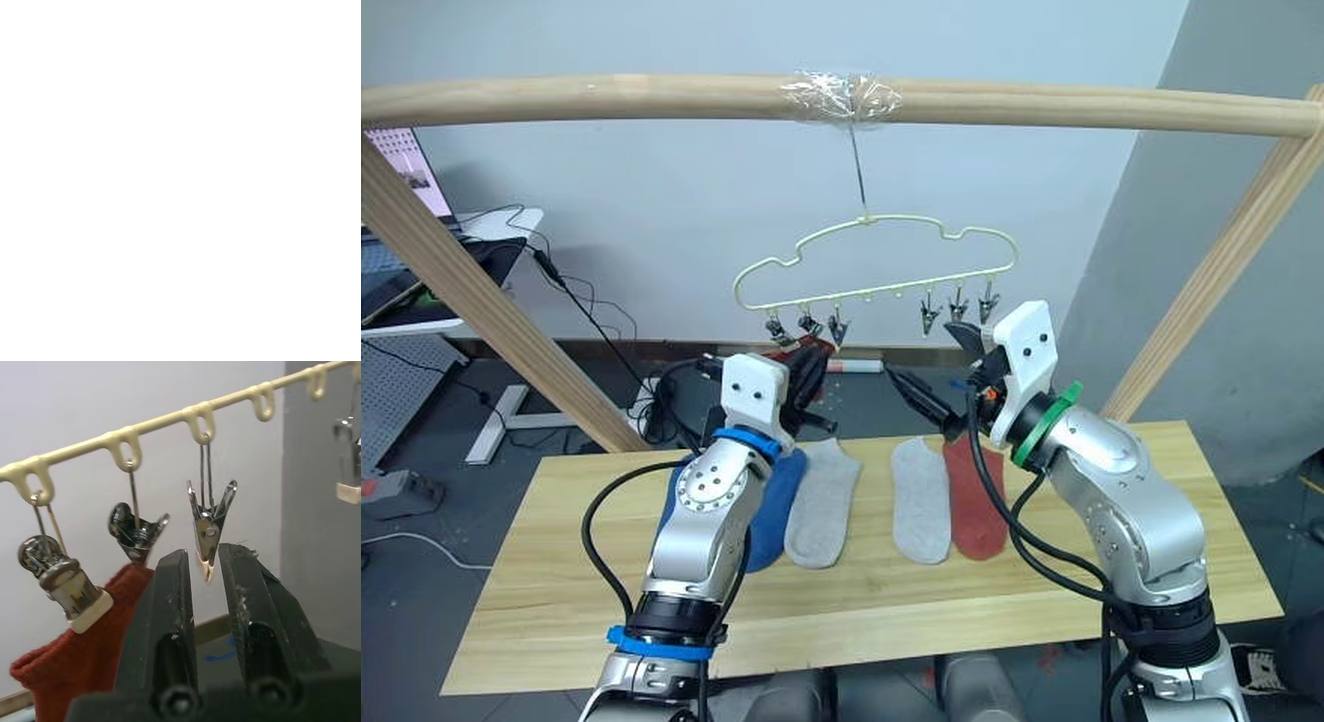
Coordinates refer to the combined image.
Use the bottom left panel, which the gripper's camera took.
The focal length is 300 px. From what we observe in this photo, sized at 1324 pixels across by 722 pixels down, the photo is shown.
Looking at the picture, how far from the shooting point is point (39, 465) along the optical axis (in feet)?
0.490

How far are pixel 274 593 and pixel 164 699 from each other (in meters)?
0.041

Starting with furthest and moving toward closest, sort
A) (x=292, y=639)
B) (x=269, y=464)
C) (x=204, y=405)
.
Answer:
(x=269, y=464) → (x=204, y=405) → (x=292, y=639)

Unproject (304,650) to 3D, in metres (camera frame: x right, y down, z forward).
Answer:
(0.026, 0.023, 0.063)

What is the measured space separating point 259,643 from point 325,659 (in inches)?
0.55

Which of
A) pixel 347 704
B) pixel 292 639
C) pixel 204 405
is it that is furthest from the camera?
pixel 204 405

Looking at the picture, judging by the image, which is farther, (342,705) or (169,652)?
(169,652)

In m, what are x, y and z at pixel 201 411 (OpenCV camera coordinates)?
(0.012, -0.076, 0.173)

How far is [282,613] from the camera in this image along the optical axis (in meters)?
0.071

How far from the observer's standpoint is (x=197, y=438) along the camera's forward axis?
0.186 m

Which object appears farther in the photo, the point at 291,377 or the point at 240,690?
the point at 291,377

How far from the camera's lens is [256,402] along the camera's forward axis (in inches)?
7.22

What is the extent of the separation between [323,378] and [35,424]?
55.2 centimetres

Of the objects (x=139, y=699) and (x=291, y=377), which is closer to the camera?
(x=139, y=699)

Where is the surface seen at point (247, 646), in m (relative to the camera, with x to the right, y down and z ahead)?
(0.015, 0.024, 0.067)

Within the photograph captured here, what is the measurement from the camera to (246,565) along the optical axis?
85 mm

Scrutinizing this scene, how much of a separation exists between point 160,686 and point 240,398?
170 millimetres

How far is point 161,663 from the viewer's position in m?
0.063

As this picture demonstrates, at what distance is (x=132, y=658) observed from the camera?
0.066 metres

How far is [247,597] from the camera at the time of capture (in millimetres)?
73

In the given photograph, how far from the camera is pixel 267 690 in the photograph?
0.048 meters

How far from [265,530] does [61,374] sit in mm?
664

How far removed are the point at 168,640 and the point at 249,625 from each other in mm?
18
